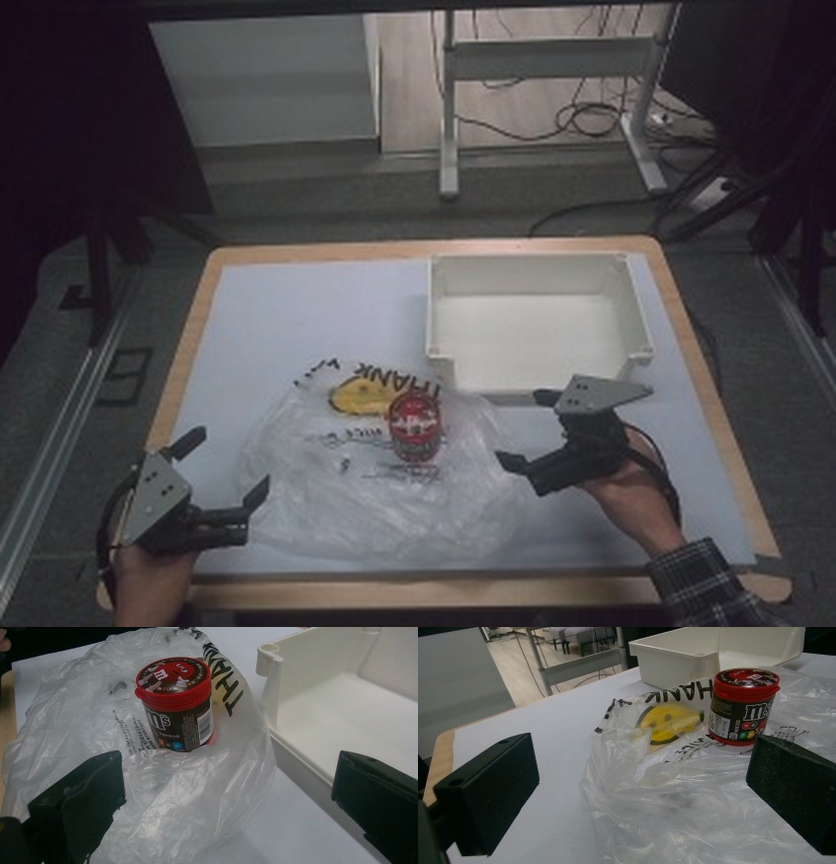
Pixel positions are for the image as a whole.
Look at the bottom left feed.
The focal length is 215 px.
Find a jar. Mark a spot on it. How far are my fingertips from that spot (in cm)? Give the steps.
Where the fingertips would meet: pixel (225, 757), depth ≈ 11.2 cm
Jar: pixel (175, 703), depth ≈ 16.8 cm
Ahead = object depth - fingertip depth = 16.8 - 11.2 = 5.6 cm
Right of the fingertips ≈ -3.4 cm
Down from the fingertips ≈ -3.9 cm
Distance = √(ahead² + right² + down²) = √(5.6² + (-3.4)² + (-3.9)²) = 7.6 cm
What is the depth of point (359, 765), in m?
0.07
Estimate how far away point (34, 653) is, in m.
0.42
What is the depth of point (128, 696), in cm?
28.0
